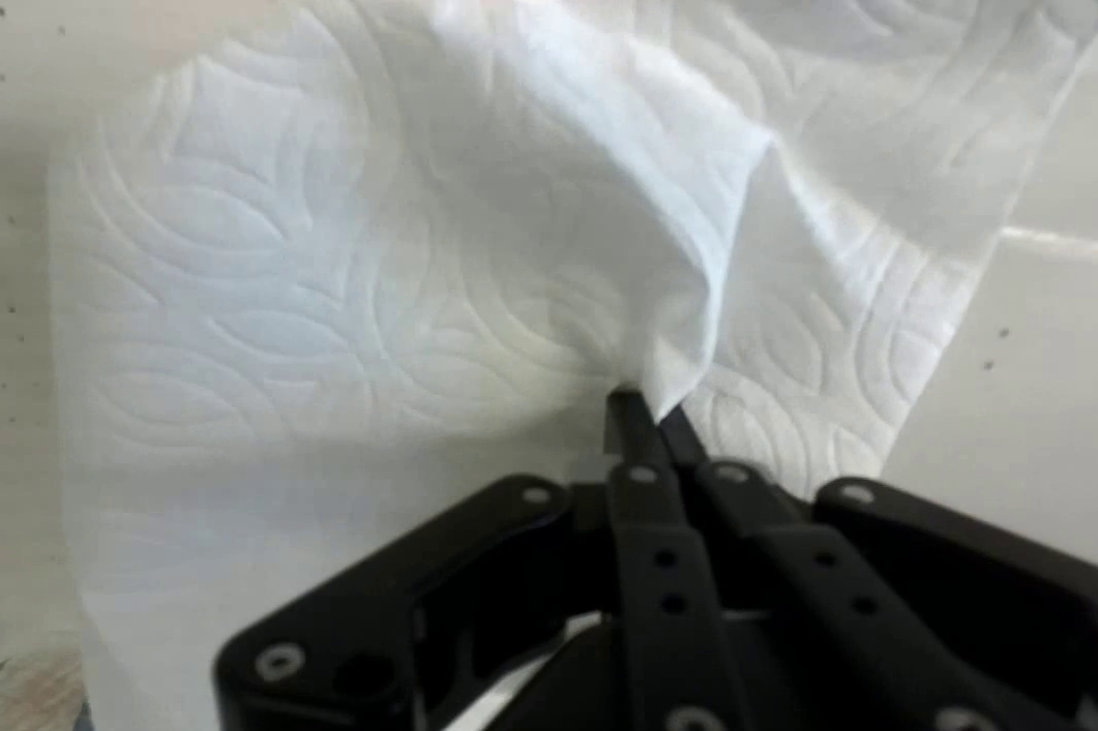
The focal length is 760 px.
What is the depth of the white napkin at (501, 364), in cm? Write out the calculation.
Actual span ≈ 19.0 cm
Edge pixels: (58, 378), (941, 351)
Span in the image = √((941 - 58)² + (378 - 351)²) = 883 px
Depth = focal length · actual span / span in the image = 760 · 19.0 / 883 = 16.4 cm
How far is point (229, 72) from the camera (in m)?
0.147
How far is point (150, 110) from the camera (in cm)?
15.1
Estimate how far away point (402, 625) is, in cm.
9.3
